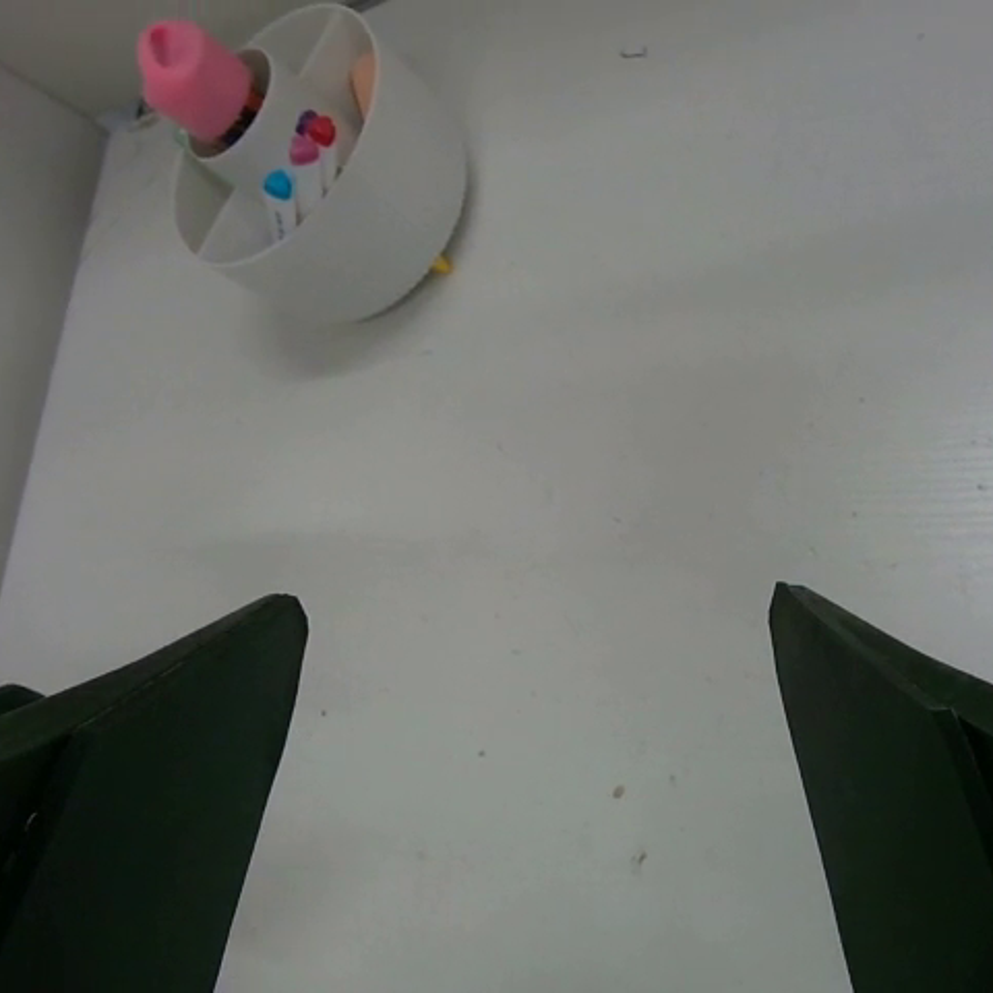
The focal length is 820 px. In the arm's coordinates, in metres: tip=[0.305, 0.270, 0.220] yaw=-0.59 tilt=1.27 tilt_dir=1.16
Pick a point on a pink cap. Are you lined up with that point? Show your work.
Pink cap: pixel (195, 81)
Going straight down, the gripper lands at: (816, 705)
Gap right in the image ~ -0.202 m
Gap up in the image ~ 0.270 m
Image right, in the arm's axes = (cos(yaw), sin(yaw)) = (cos(-0.59), sin(-0.59)) = (0.831, -0.556)
Image up, in the arm's axes = (-sin(yaw), cos(yaw)) = (0.556, 0.831)
Move = gap right * image right + gap up * image up = -0.202 * (0.831, -0.556) + 0.270 * (0.556, 0.831) = (-0.018, 0.337) m
New position = tip + move = (0.305, 0.270) + (-0.018, 0.337) = (0.287, 0.607) m
Length of the move = sqrt((-0.018)**2 + 0.337**2) = 0.337 m
Lined up (within 0.02 m)? 0.337 >= 0.02, so no
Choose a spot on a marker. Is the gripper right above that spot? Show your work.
Marker: pixel (278, 187)
Going straight down, the gripper lands at: (816, 705)
Gap right in the image ~ -0.177 m
Gap up in the image ~ 0.222 m
Image right, in the arm's axes = (cos(yaw), sin(yaw)) = (cos(-0.59), sin(-0.59)) = (0.831, -0.556)
Image up, in the arm's axes = (-sin(yaw), cos(yaw)) = (0.556, 0.831)
Move = gap right * image right + gap up * image up = -0.177 * (0.831, -0.556) + 0.222 * (0.556, 0.831) = (-0.024, 0.283) m
New position = tip + move = (0.305, 0.270) + (-0.024, 0.283) = (0.281, 0.553) m
Length of the move = sqrt((-0.024)**2 + 0.283**2) = 0.284 m
Lined up (within 0.02 m)? 0.284 >= 0.02, so no
